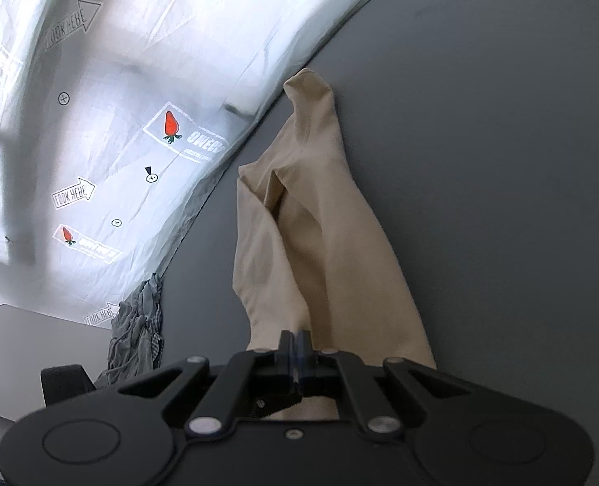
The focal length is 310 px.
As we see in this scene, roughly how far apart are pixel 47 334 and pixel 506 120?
1120mm

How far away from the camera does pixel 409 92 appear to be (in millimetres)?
253

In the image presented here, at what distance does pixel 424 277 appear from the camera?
18.2 centimetres

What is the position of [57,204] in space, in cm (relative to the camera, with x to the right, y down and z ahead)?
(-60.1, -10.5, 58.0)

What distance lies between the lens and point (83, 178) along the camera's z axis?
0.554m

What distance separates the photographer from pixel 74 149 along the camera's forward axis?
0.494 meters

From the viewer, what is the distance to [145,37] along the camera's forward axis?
385mm

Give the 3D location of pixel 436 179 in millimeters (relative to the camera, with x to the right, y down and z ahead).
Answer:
(98, -47, 203)

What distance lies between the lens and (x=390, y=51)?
0.299 m

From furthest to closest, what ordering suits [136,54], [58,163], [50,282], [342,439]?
[50,282]
[58,163]
[136,54]
[342,439]

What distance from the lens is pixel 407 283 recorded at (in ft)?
0.602

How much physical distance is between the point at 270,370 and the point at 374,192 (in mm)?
199

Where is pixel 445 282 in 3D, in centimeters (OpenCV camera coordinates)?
(9.0, 2.4, 17.2)

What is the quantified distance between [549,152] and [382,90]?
0.652 ft

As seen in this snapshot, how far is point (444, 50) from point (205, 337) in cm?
48.9

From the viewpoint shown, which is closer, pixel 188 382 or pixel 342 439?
pixel 342 439

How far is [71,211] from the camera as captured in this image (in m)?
0.607

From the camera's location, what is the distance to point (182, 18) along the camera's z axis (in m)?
0.378

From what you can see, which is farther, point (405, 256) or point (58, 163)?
point (58, 163)

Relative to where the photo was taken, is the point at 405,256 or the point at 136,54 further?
the point at 136,54

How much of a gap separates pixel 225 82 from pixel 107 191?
367 mm

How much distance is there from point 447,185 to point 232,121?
1.592 ft

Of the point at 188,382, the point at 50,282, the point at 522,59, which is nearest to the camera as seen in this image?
the point at 188,382
